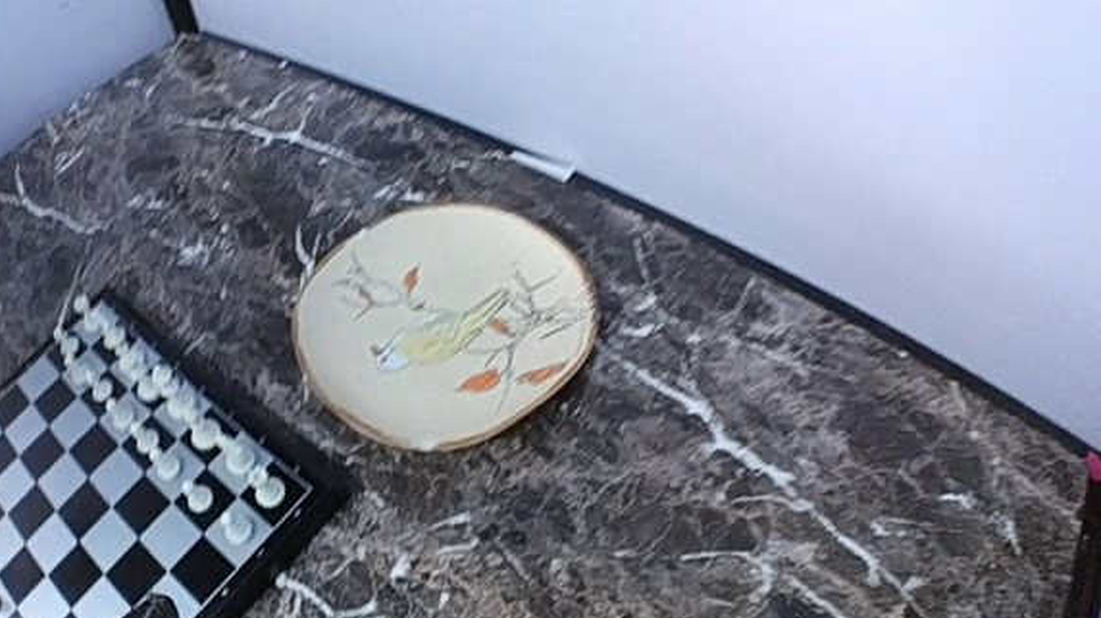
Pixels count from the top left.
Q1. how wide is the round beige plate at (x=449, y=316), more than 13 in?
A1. No.

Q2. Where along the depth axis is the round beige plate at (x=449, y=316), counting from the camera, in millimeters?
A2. About 449 mm.

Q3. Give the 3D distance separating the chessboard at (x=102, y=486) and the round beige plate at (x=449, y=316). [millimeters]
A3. About 260 mm, straight-line.

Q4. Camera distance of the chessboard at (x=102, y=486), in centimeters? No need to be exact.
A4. It's about 37 cm away.

